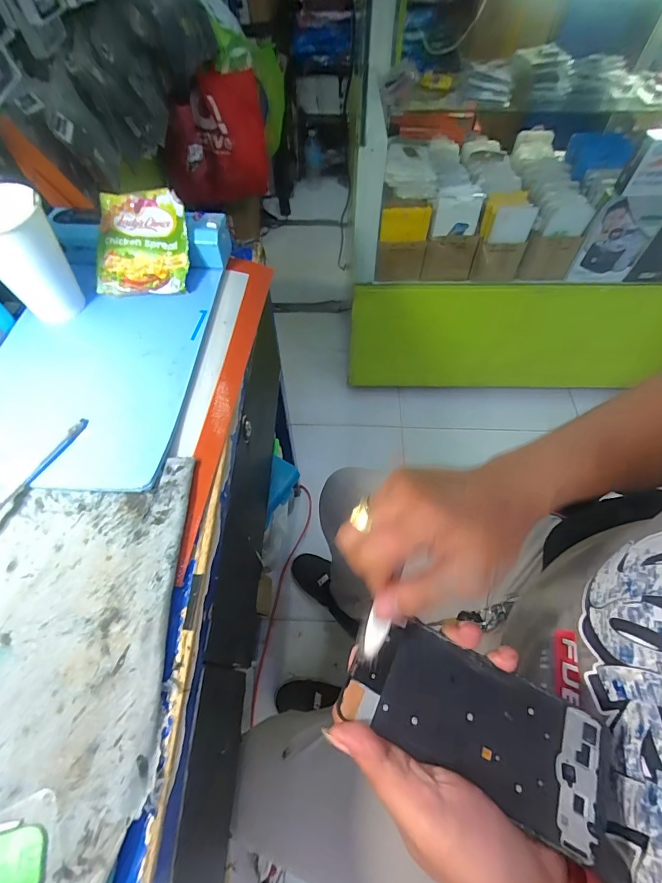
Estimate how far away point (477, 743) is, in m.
0.24
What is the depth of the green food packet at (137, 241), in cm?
44.2
